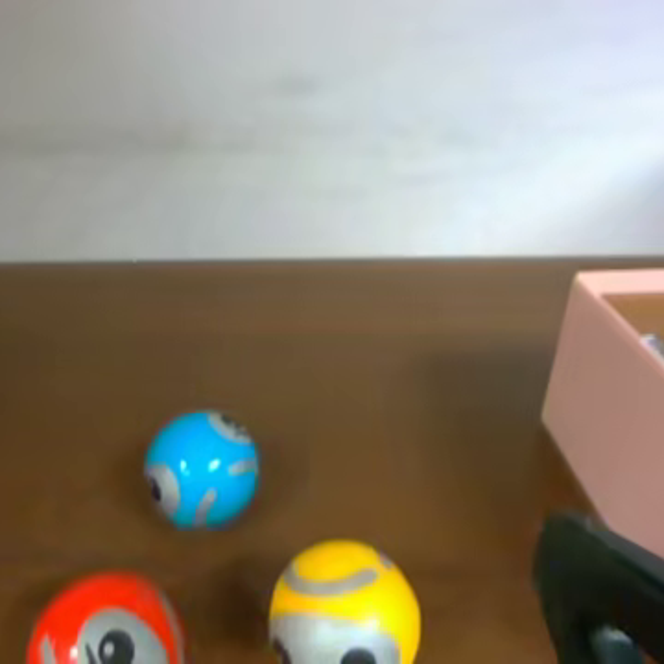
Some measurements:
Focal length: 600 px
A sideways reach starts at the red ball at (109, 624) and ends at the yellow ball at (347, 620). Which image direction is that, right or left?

Right.

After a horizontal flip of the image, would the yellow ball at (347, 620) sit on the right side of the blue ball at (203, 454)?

No.

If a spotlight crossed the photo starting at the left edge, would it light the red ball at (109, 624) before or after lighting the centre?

Before.

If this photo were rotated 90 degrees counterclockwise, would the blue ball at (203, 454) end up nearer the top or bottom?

Bottom.

